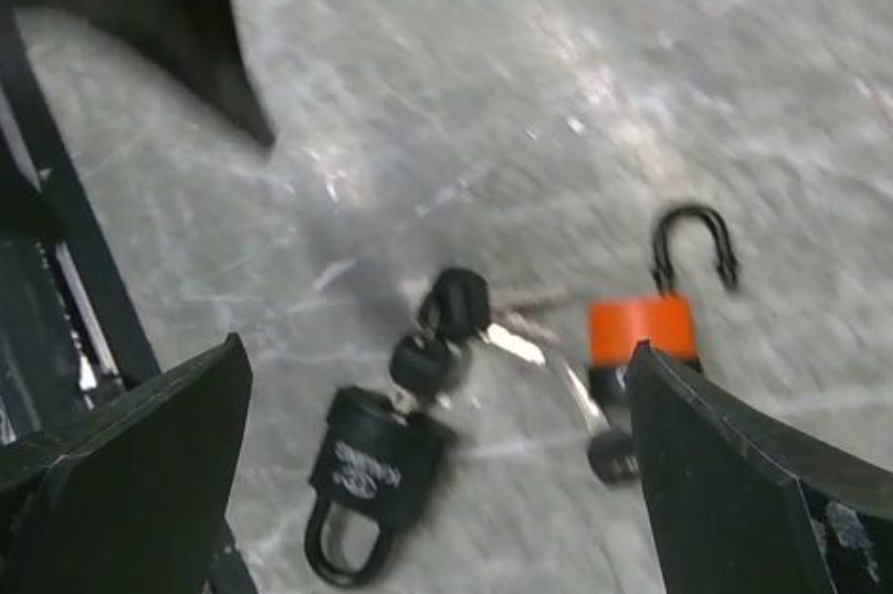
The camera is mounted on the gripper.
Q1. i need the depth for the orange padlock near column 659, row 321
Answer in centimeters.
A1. 30.3 centimeters, roughly.

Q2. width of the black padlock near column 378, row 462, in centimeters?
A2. That'd be about 5.3 centimeters.

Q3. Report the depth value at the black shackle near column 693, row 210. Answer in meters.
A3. The black shackle near column 693, row 210 sits about 0.322 meters away.

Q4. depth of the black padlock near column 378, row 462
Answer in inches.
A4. I'd say 12.8 inches.

